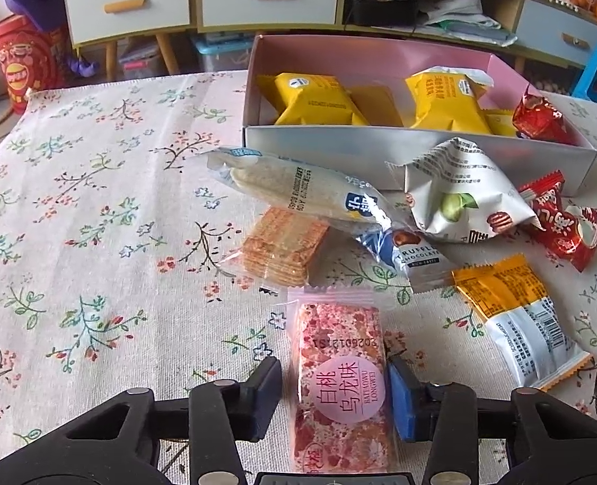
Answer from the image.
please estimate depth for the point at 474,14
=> It's roughly 97 cm from the lens.
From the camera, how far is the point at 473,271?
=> About 19 cm.
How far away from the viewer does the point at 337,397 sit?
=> Roughly 12 cm from the viewpoint.
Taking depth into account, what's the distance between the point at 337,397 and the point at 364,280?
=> Looks like 9 cm.
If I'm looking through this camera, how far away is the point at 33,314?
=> Close to 18 cm.
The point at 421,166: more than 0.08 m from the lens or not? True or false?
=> true
